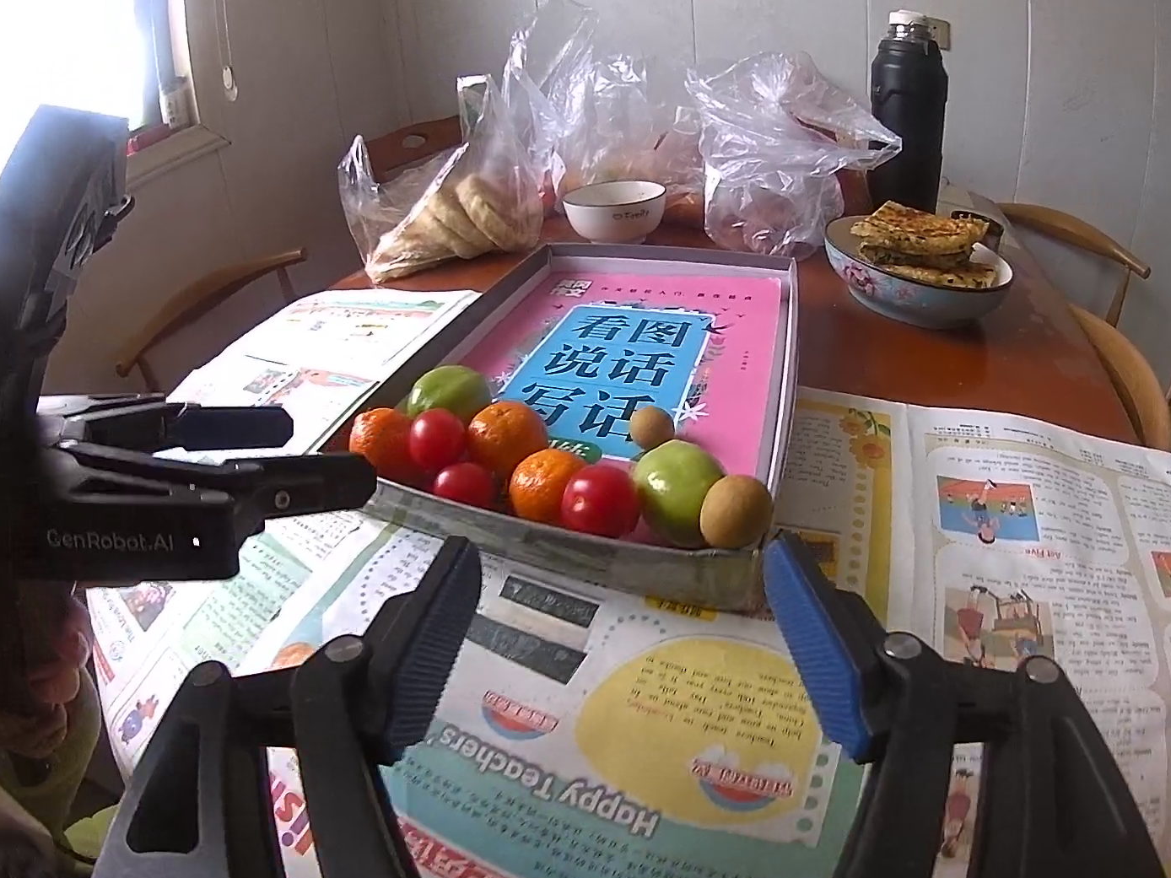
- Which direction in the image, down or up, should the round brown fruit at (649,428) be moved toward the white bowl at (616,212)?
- up
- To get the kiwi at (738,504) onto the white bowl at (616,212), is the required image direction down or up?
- up
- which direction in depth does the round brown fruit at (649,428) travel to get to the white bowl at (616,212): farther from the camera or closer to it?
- farther
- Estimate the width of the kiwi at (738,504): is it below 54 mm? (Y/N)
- Y
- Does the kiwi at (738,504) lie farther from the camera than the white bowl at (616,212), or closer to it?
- closer
